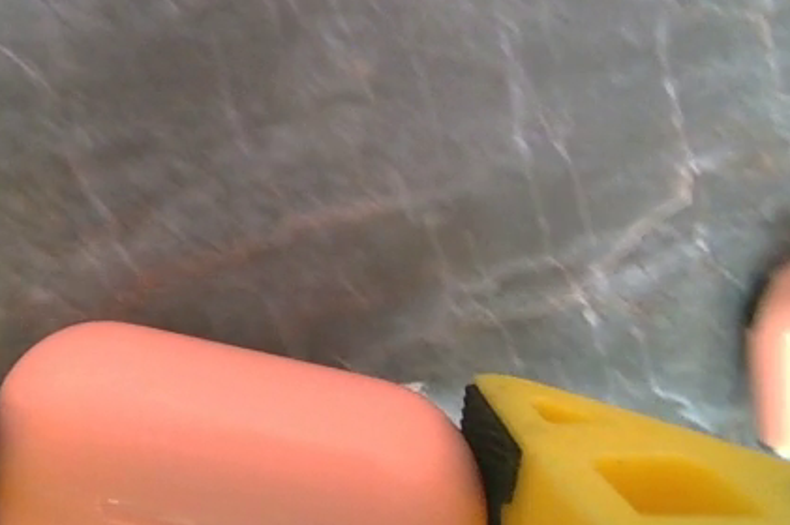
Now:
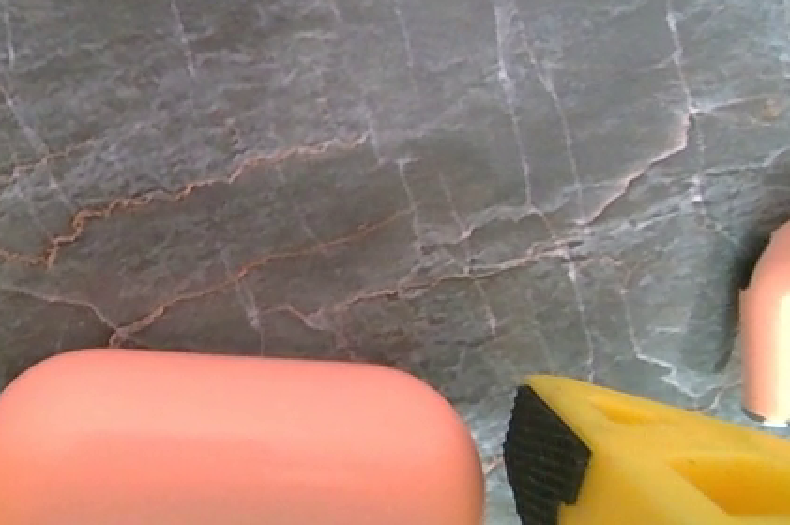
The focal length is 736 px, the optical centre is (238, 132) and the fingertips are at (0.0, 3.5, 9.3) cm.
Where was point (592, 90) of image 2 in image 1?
[600, 152]
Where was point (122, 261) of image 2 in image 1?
[182, 317]
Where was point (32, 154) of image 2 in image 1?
[100, 222]
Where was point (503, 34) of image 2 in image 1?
[519, 105]
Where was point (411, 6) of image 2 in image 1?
[435, 84]
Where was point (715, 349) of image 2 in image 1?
[728, 385]
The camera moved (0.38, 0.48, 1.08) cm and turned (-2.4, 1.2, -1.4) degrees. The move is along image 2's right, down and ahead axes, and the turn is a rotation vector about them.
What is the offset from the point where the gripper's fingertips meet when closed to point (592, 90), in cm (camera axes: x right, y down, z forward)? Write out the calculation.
Match in image 1: (600, 152)
Lens distortion: small
With the camera's turn undone = (600, 152) rotated by (2.4, -1.2, 1.4) degrees = (581, 130)
Disparity in y = 130 - 90 = 40 px
Pixels from centre = 130 - 132 = -2 px
Depth = (focal length * move down - pixels from centre * move ahead) / disparity = (736 * 0.48 - (-2) * 1.08) / 40 = (353.28 - (-2.16)) / 40 = 355.44 / 40 = 8.9 cm
Right of the camera = (x - centre x) * depth / focal length = (592 - 238) * 8.9 / 736 = 4.3 cm
Down from the camera = (y - centre y) * depth / focal length = (90 - 132) * 8.9 / 736 = -0.5 cm
From the fingertips = (right, down, depth) - fingertips = (4.3, -0.5, 8.9) - (0.0, 3.5, 9.3) = (4.3, -4.0, -0.4) cm
Between the fingers? no
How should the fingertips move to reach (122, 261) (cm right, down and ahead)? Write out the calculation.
Match in image 1: (182, 317)
Lens distortion: small
With the camera's turn undone = (182, 317) rotated by (2.4, -1.2, 1.4) degrees = (163, 283)
Disparity in x = 163 - 122 = 41 px
Pixels from centre = 163 - 238 = -75 px
Depth = (focal length * move right - pixels from centre * move ahead) / disparity = (736 * 0.38 - (-75) * 1.08) / 41 = (279.68 - (-81)) / 41 = 360.68 / 41 = 8.8 cm
Right of the camera = (x - centre x) * depth / focal length = (122 - 238) * 8.8 / 736 = -1.4 cm
Down from the camera = (y - centre y) * depth / focal length = (261 - 132) * 8.8 / 736 = 1.5 cm
From the fingertips = (right, down, depth) - fingertips = (-1.4, 1.5, 8.8) - (0.0, 3.5, 9.3) = (-1.4, -2.0, -0.5) cm
Between the fingers? no
